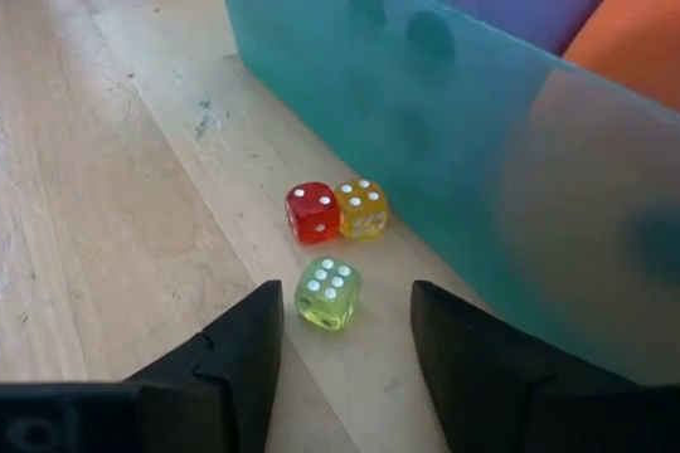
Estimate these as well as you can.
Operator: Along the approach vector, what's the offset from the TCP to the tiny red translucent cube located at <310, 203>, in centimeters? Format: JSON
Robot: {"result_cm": 2.8}
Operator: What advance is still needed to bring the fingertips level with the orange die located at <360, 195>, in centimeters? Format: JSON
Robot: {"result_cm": 3.0}
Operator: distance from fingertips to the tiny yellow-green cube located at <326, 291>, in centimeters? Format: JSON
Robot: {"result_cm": 0.7}
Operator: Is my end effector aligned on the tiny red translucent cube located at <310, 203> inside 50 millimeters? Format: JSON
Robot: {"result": true}
